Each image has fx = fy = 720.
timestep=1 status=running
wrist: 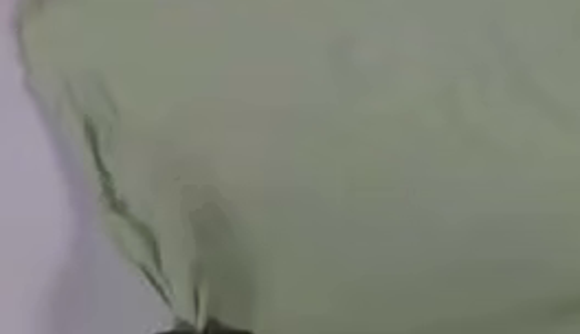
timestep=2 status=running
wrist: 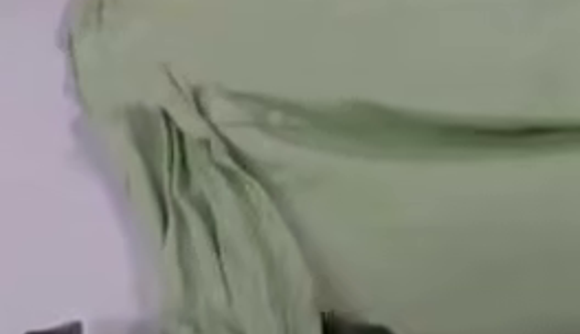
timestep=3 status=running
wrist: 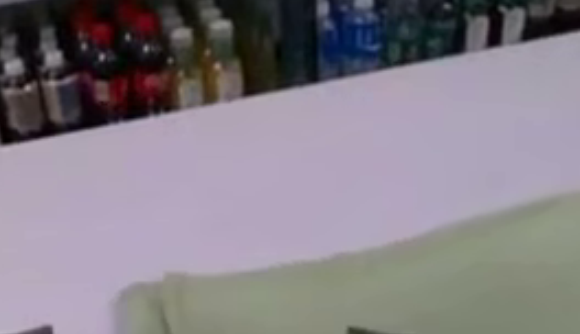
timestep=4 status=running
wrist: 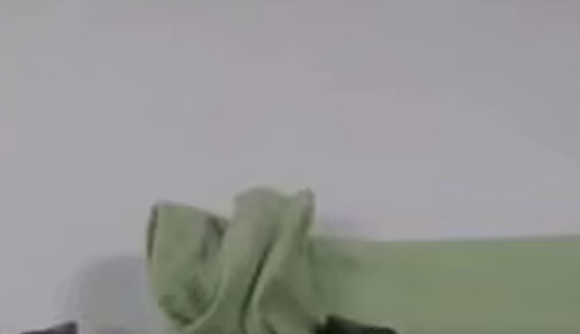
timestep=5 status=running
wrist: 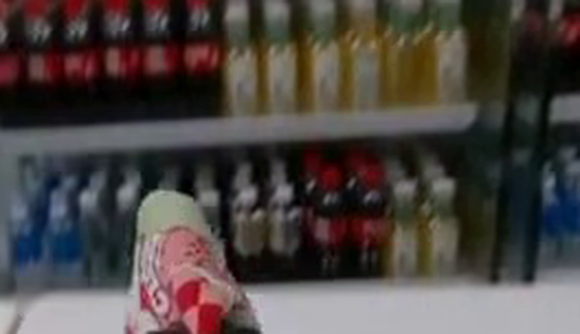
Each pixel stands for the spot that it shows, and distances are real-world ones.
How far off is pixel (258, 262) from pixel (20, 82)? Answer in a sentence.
It's about 22.0 inches.
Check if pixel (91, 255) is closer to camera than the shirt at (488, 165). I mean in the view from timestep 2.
yes
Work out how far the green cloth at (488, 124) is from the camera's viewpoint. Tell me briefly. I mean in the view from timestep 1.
Depth: 17.3 inches.
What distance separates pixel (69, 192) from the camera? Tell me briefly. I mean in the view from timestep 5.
About 53.9 inches from the camera.
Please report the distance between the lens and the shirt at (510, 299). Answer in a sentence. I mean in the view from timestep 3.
The camera is 14.1 inches from the shirt at (510, 299).
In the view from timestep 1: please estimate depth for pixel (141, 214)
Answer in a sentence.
The depth is 14.3 inches.
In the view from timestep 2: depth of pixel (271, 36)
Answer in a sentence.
Its depth is about 16.3 inches.
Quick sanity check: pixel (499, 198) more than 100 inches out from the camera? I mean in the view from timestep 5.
no
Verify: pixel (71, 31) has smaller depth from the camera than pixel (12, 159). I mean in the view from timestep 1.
no
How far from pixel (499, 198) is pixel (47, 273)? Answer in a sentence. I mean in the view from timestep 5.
They're about 32.9 inches apart.
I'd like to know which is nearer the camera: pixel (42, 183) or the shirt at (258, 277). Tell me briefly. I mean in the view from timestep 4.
Looks like the shirt at (258, 277).
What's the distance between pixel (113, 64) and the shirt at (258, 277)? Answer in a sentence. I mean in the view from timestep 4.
I'd say 7.8 inches.
